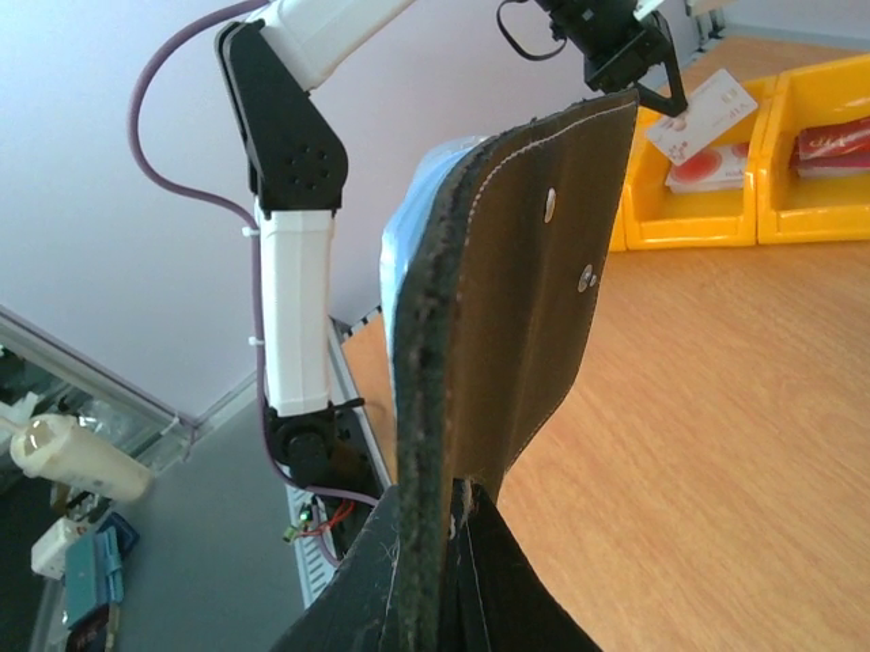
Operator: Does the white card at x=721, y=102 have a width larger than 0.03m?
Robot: yes
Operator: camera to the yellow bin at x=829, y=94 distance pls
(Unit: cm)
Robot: It's about 50.9cm away.
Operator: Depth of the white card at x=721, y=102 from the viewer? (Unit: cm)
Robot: Close to 48.9cm.
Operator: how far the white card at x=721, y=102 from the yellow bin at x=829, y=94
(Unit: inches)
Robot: About 4.7in, straight-line.
